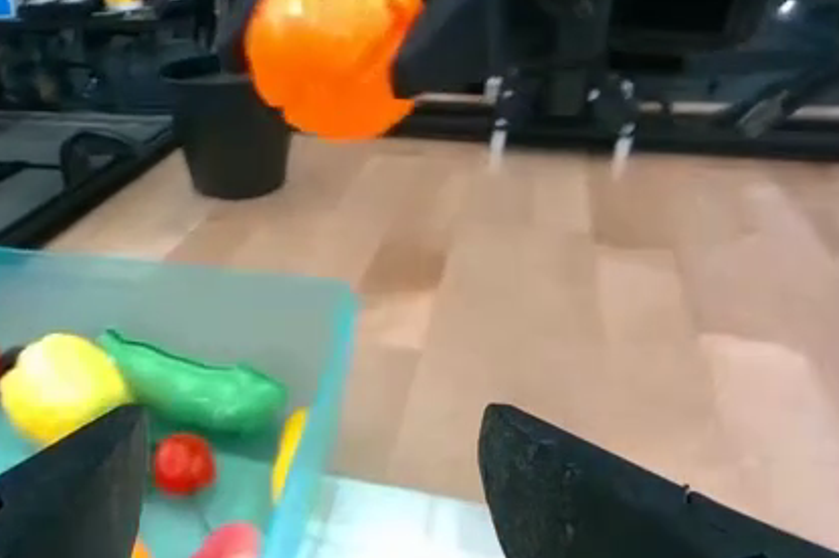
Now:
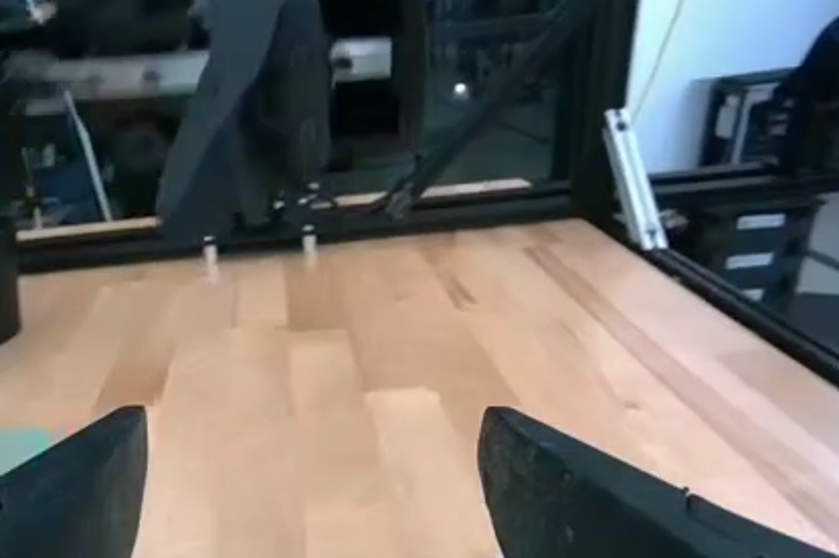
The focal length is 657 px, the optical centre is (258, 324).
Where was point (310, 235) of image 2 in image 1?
[627, 138]
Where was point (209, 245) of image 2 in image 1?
[498, 131]
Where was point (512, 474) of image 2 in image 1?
on the gripper
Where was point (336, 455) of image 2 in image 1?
[660, 398]
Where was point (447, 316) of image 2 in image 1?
[818, 265]
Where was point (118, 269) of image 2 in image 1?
[388, 141]
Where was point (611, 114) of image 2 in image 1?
out of view
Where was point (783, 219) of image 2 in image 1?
out of view
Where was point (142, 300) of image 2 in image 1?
[415, 177]
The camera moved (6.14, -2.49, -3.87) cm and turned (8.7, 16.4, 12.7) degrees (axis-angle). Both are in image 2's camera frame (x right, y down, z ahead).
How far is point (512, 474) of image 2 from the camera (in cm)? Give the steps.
In image 1: it moves with the camera, so can't triangulate
Estimated depth ≈ 9.3 cm
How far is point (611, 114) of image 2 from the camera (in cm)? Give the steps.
In image 1: out of view, so can't triangulate
Estimated depth ≈ 66.6 cm
